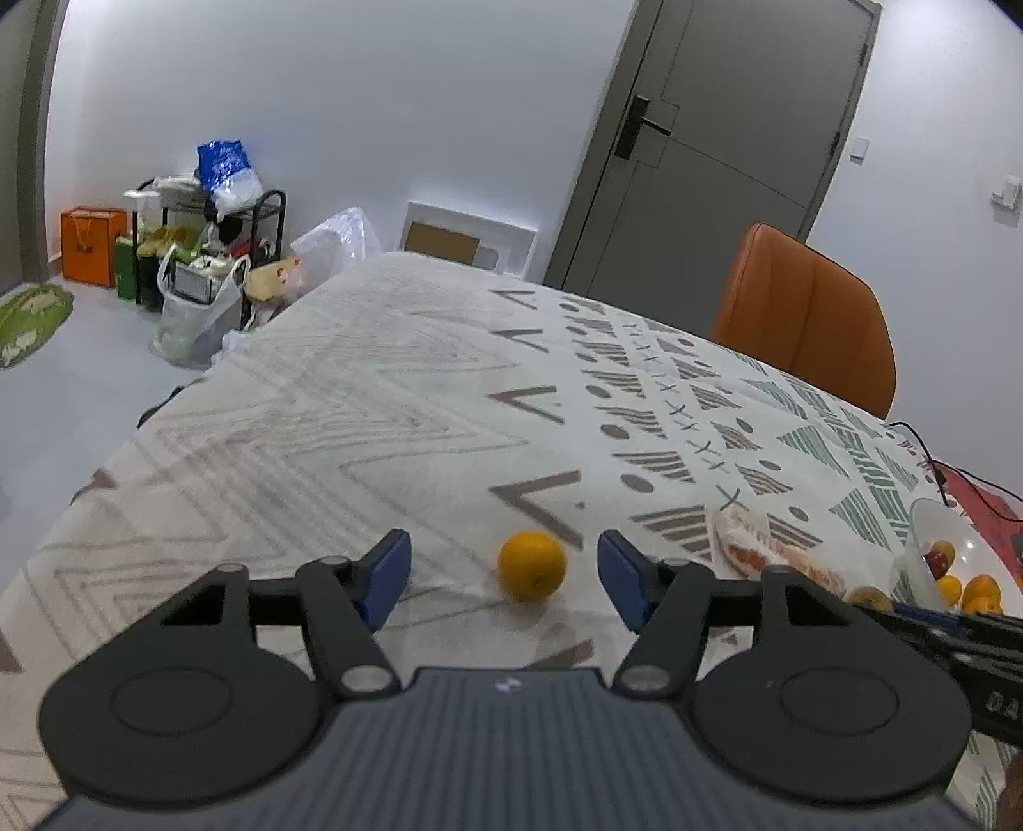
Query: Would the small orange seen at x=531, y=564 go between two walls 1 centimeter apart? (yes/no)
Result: No
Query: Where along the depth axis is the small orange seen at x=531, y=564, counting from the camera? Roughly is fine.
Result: Approx. 0.16 meters
